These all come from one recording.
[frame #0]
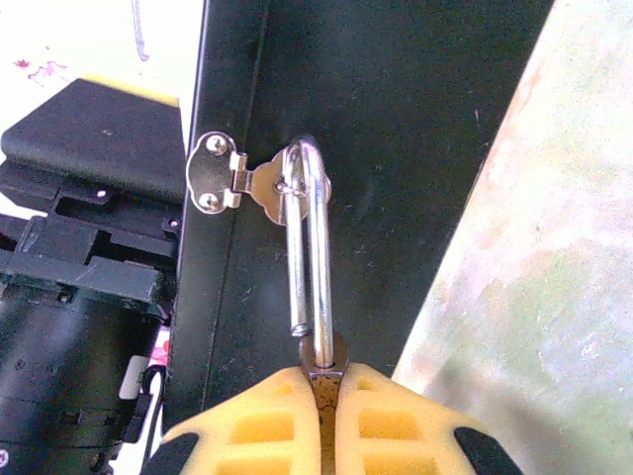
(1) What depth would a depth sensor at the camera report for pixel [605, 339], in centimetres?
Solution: 7.2 cm
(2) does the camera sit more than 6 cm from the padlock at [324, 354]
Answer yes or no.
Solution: yes
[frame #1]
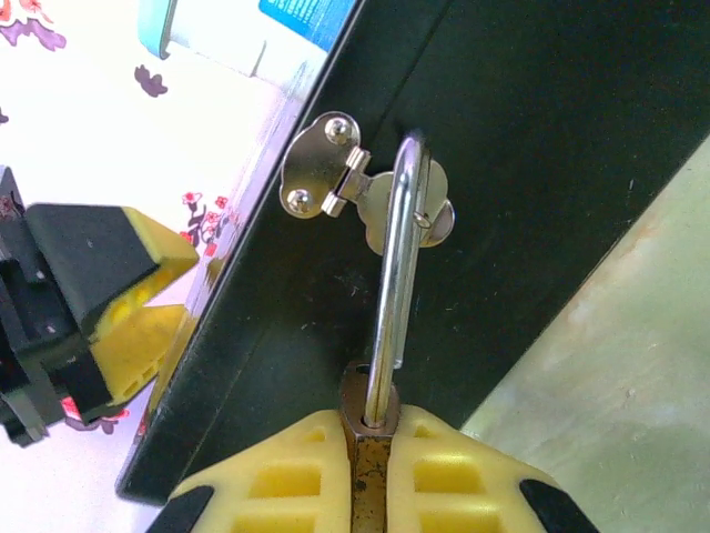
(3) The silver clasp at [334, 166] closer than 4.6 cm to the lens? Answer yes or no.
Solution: no
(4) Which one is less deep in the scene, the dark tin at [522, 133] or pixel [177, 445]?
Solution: the dark tin at [522, 133]
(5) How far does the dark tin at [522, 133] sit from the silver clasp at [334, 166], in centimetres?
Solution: 4.6 cm
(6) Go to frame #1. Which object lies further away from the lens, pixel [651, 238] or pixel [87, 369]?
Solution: pixel [87, 369]
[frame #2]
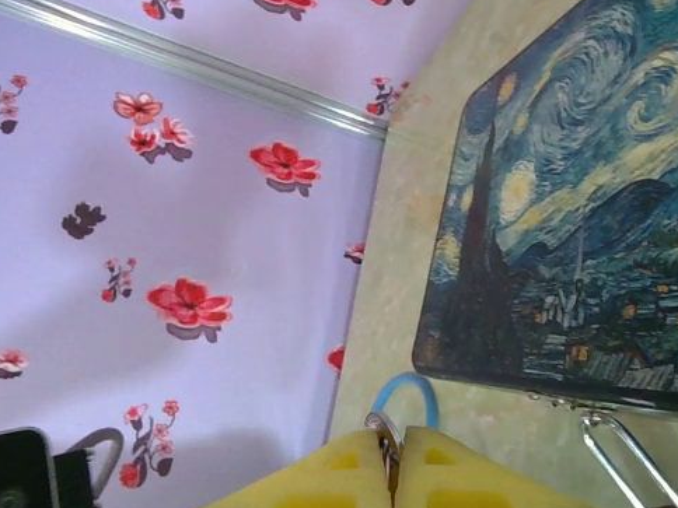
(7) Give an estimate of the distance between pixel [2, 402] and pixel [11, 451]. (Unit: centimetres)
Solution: 63.7 cm
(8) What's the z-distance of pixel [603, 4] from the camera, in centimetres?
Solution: 22.1 cm
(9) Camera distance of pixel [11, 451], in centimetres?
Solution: 16.9 cm
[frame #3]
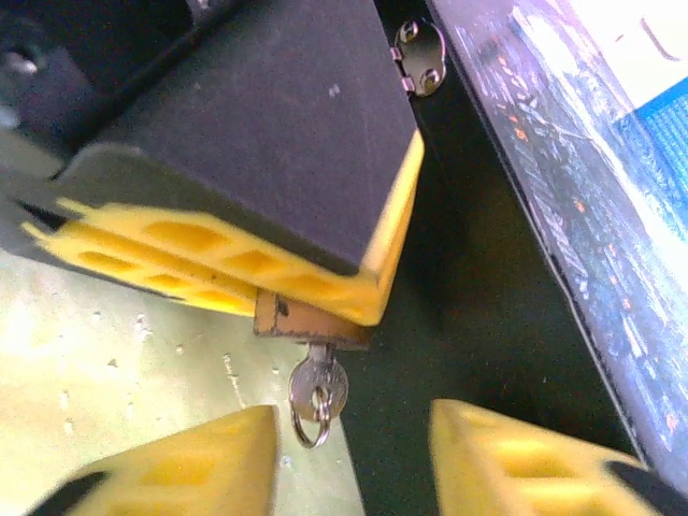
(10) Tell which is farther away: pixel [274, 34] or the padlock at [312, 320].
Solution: the padlock at [312, 320]
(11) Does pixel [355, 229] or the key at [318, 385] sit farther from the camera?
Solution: the key at [318, 385]
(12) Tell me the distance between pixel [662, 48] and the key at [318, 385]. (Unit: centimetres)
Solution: 36.5 cm
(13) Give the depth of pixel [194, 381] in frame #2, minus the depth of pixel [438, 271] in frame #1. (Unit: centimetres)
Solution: 66.2 cm
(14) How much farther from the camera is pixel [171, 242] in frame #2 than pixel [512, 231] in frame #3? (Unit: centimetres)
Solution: 73.4 cm
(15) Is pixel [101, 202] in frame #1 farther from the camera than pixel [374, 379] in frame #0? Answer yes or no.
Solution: yes
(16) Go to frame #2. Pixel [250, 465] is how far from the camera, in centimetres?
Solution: 76.5 cm
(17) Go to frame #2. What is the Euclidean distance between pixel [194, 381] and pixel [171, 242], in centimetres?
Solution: 20.4 cm
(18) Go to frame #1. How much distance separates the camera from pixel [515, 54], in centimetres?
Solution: 9.5 cm
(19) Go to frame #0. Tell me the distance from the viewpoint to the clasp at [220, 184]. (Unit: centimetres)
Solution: 10.4 cm
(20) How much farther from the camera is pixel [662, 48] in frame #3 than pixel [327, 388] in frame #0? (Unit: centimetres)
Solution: 22.3 cm
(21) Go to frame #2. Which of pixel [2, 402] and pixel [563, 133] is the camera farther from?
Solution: pixel [2, 402]
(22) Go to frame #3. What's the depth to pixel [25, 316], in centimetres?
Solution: 9.9 cm
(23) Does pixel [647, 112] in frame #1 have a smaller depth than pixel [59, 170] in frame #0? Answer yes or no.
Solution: yes
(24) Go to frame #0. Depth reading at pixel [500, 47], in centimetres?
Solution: 10.1 cm
